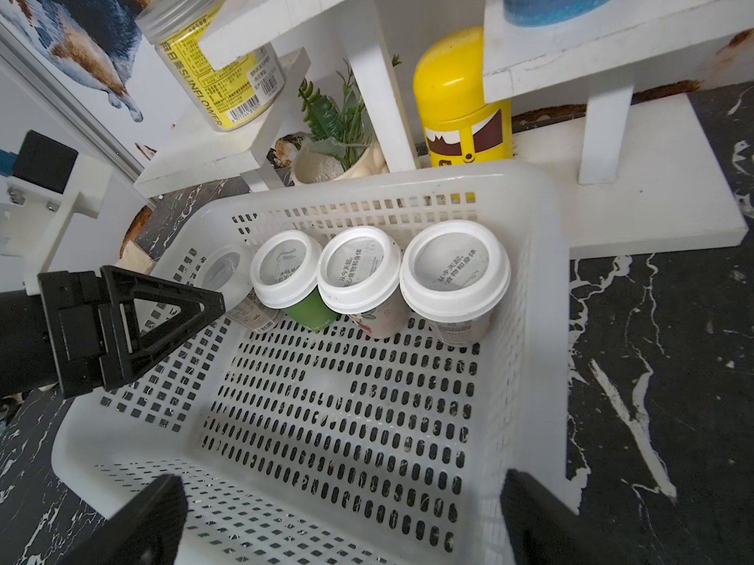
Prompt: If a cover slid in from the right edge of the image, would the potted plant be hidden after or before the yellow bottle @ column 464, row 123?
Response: After.

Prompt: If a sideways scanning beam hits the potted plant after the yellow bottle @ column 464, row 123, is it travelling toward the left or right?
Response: Left.

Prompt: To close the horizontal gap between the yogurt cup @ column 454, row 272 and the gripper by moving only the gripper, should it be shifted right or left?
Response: Right.

